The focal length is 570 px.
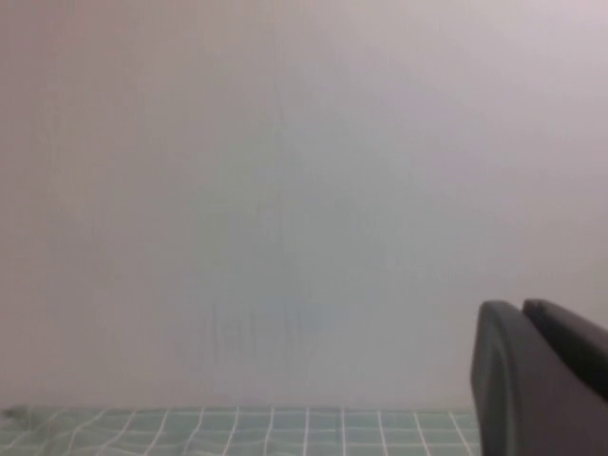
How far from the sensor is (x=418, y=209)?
75.6 centimetres

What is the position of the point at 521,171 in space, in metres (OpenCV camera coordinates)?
(0.288, -0.081, 0.742)

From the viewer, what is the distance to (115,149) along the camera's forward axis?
76.7 centimetres

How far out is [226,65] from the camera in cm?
73.4

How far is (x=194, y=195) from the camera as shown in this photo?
771 mm

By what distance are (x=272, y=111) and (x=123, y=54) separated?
20.4 cm

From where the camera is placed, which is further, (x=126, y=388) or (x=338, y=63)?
(x=126, y=388)

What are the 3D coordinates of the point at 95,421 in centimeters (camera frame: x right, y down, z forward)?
(-27.6, 25.8, 79.7)

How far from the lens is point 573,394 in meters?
0.061

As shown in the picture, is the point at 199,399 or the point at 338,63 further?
the point at 199,399

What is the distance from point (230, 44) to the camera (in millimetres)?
729

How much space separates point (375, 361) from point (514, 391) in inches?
29.89

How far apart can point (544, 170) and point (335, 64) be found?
30.0cm

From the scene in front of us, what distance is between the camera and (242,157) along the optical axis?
0.754 meters

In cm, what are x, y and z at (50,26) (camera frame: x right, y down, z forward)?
(-31.5, -26.8, 74.3)

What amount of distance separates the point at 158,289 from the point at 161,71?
0.294 metres

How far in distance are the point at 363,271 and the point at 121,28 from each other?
1.458ft

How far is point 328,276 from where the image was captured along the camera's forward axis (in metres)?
0.782

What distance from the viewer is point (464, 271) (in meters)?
0.771

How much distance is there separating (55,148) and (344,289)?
43.2 cm
